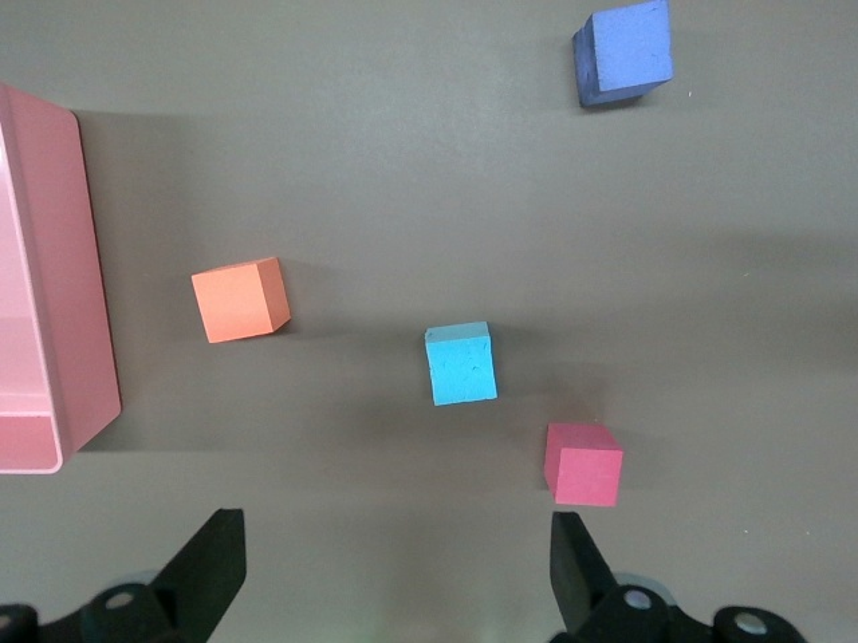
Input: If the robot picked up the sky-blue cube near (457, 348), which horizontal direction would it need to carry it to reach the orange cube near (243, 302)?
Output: left
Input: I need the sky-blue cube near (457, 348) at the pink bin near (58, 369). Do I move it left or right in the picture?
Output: left
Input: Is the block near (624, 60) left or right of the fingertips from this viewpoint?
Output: right
